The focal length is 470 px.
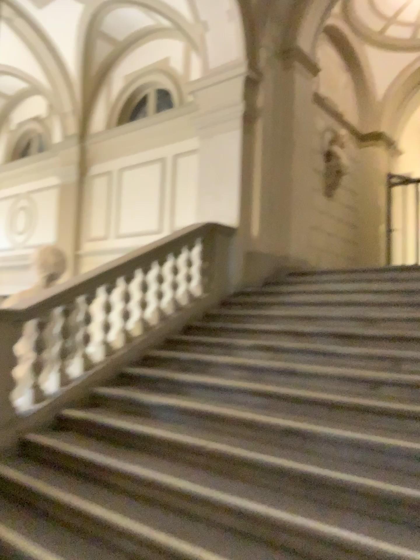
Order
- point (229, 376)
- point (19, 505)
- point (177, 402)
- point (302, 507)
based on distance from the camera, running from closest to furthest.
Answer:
point (302, 507)
point (19, 505)
point (177, 402)
point (229, 376)

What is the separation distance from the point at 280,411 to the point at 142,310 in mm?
2130

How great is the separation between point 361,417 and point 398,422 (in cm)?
22

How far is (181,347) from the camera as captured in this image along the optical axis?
4762mm

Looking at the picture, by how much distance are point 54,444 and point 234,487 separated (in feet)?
4.69

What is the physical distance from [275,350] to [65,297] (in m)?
1.93

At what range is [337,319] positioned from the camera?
4500 mm

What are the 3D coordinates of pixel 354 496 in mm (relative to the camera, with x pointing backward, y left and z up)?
(-2408, -730, -1110)

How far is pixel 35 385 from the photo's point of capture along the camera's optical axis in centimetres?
388

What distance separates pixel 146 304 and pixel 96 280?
711 millimetres

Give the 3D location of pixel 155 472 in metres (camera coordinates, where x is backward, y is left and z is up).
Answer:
(-2.84, 0.33, -1.16)

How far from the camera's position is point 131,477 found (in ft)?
9.47

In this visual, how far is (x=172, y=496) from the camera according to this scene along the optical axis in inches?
105

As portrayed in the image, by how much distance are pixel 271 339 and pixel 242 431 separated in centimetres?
140

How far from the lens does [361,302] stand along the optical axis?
4828 mm

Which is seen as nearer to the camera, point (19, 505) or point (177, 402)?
point (19, 505)

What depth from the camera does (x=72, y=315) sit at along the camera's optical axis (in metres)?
4.24

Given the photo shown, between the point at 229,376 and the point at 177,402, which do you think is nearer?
the point at 177,402

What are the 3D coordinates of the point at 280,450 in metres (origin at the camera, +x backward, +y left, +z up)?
(-2.86, -0.42, -1.04)

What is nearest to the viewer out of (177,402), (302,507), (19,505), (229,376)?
(302,507)

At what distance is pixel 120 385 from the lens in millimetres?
4160

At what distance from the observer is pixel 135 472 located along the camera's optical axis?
2881mm
